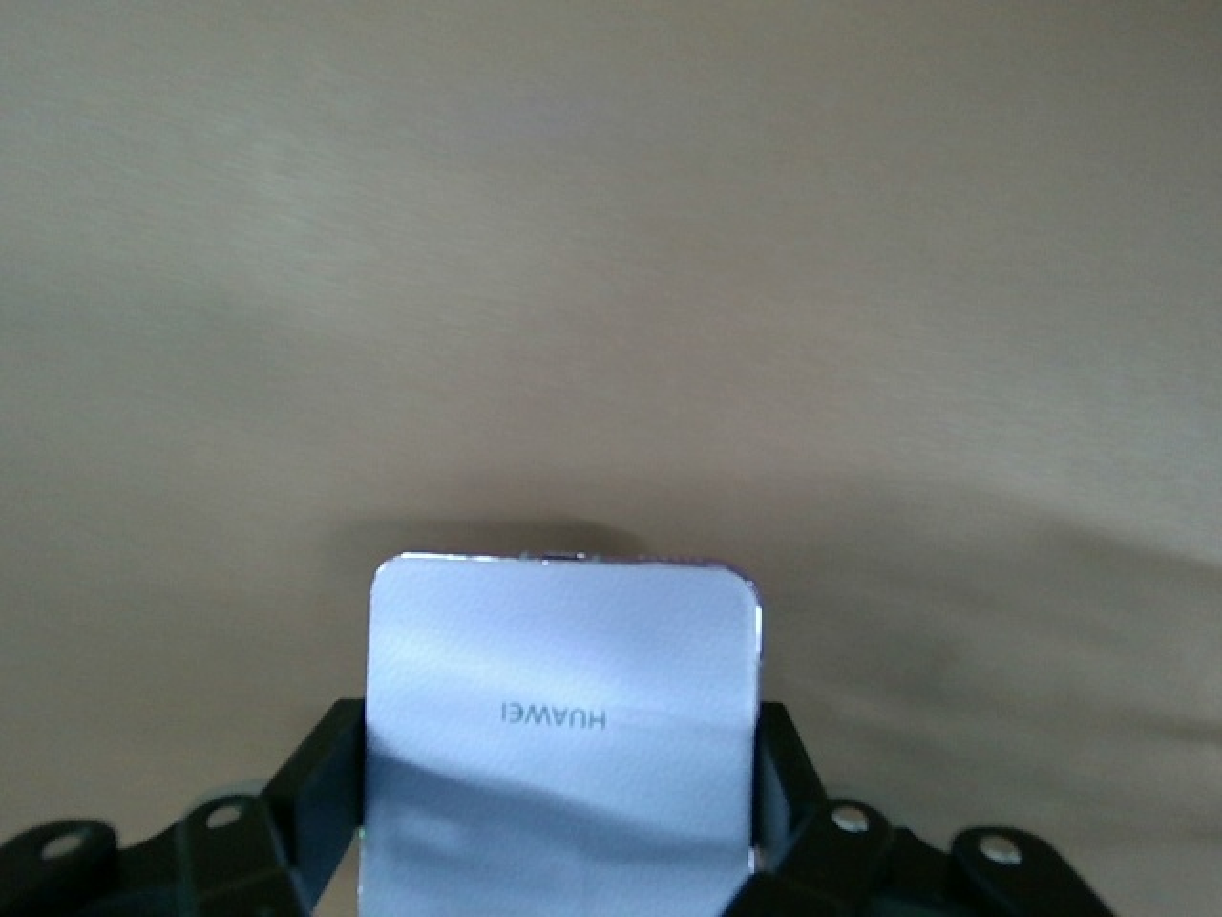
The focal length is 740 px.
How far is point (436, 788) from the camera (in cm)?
13.7
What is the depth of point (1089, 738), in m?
0.184
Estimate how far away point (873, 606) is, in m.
0.178
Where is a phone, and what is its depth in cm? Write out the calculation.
Position in the image: (562, 705)
Opposite edges: (367, 734), (751, 744)
Apparent size = √((751 − 367)² + (744 − 734)²) = 384 px
Physical size ≈ 7.2 cm
Distance from the camera = focal length × physical size ÷ apparent size = 740 × 7.2 ÷ 384 = 13.9 cm
